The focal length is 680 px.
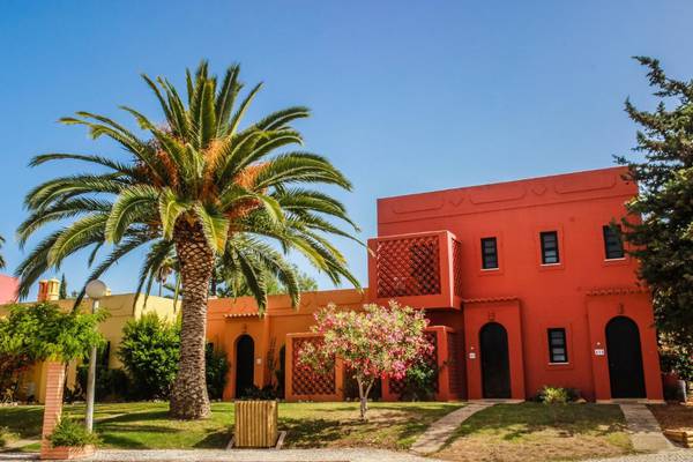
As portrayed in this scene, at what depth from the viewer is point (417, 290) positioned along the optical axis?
863 inches

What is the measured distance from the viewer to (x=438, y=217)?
2330 centimetres

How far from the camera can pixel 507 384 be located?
21.0 m

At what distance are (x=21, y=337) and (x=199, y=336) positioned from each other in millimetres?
4087

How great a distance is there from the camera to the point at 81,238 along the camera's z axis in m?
15.0

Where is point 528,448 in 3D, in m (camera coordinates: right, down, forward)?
(3.34, 4.00, 12.46)

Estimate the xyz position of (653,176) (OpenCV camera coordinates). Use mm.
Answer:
(7898, -1413, 17469)

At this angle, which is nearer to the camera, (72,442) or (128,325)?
(72,442)

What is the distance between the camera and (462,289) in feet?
73.7

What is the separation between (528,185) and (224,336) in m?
12.6

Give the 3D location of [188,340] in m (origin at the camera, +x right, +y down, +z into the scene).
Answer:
(-3.80, 2.63, 16.36)

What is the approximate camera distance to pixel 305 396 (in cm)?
2191

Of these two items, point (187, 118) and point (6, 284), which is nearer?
point (187, 118)

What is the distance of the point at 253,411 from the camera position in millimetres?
14203

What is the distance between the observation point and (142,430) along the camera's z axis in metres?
15.0

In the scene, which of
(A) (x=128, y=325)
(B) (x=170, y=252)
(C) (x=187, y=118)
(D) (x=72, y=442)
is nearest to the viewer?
(D) (x=72, y=442)

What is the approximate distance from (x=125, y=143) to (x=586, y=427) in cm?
1151

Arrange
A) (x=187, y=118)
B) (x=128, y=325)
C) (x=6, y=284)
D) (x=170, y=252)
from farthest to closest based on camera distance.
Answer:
(x=6, y=284), (x=128, y=325), (x=170, y=252), (x=187, y=118)

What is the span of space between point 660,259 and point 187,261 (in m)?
11.2

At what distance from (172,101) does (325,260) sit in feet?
17.3

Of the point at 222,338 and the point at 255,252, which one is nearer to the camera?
the point at 255,252

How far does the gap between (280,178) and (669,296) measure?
1011cm

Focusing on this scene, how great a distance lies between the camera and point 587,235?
2108 cm
